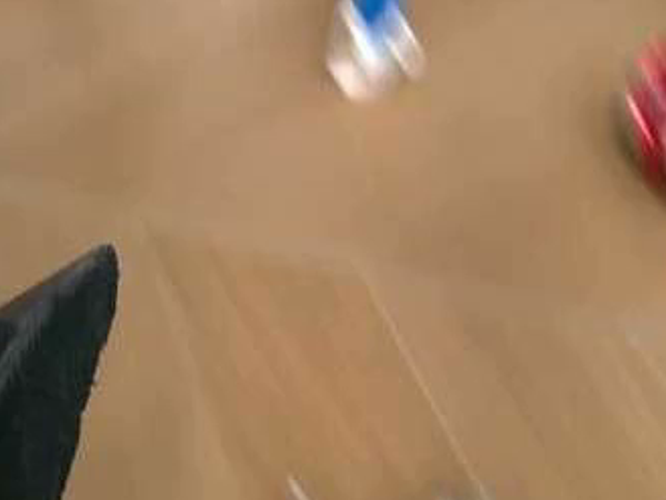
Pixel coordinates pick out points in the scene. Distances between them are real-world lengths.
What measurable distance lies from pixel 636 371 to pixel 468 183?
0.585ft

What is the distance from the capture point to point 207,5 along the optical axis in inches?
28.91

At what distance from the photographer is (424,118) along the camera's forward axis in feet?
1.994

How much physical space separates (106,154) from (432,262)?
1.081 feet

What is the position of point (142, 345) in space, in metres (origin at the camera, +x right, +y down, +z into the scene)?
(-0.153, 0.057, 0.521)

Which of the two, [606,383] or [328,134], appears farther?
[328,134]

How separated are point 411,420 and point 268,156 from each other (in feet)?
0.797

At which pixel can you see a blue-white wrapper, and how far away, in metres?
[375,9], 0.604 metres

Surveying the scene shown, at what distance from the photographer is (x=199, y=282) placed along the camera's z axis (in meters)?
0.545

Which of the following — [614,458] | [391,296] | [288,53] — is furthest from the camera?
[288,53]

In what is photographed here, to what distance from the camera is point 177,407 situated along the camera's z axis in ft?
1.606

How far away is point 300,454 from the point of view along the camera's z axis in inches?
18.11

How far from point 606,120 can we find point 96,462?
1.561 ft

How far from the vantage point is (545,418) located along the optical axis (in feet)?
1.483

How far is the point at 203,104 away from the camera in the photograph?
2.143 ft

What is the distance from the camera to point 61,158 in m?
0.640

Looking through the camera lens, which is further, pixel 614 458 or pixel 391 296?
pixel 391 296

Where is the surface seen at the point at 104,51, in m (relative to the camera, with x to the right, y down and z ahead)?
(-0.254, -0.165, 0.718)
